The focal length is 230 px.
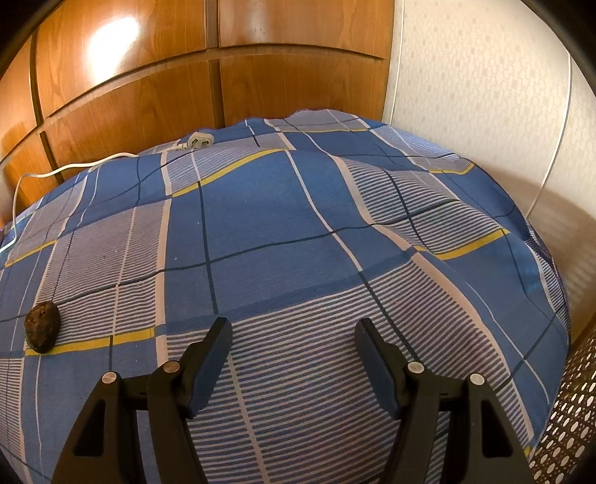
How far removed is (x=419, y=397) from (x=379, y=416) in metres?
0.04

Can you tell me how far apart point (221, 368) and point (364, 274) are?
0.10m

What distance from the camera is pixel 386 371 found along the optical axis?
0.07m

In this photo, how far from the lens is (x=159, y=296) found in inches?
5.09

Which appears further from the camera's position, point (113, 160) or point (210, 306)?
point (113, 160)

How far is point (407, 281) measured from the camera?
0.437 feet

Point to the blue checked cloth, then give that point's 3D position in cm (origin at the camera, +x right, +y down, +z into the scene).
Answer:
(261,223), at (-2.5, -2.9, 17.8)

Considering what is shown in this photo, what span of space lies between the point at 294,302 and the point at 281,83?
1.372 feet

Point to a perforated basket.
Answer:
(570, 417)

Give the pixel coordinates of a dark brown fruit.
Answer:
[42, 326]

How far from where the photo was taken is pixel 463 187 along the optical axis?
9.74 inches

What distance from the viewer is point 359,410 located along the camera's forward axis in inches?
3.49

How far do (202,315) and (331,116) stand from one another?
0.43 m

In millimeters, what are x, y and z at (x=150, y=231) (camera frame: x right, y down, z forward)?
(-125, -26, 173)

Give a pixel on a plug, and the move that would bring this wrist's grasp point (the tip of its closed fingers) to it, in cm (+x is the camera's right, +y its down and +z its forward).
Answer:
[199,140], offset (-12.9, -20.0, 13.5)

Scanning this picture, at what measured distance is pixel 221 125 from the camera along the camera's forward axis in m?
0.37

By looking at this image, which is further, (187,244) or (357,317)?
(187,244)

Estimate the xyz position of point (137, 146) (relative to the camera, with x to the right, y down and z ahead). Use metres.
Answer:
(-0.294, -0.215, 0.319)

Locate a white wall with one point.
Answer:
(484, 93)

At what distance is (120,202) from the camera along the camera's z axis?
0.20m

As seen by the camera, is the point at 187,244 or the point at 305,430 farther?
the point at 187,244

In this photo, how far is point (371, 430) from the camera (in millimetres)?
81
